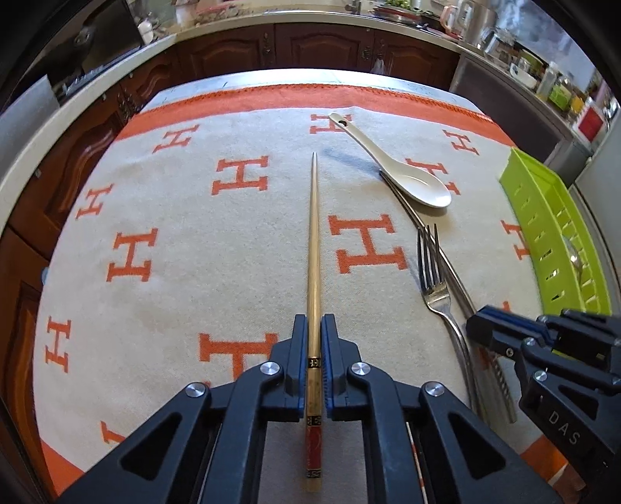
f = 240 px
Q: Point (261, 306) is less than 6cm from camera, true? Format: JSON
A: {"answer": false}
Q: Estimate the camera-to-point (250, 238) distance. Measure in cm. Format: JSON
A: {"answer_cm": 15.3}
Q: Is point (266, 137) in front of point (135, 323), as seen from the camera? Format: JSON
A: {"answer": false}
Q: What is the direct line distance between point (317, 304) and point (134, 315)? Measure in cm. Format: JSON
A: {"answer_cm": 12.1}
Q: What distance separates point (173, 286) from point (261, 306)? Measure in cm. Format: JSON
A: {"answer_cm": 6.1}
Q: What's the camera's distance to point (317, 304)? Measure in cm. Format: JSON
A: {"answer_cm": 13.1}
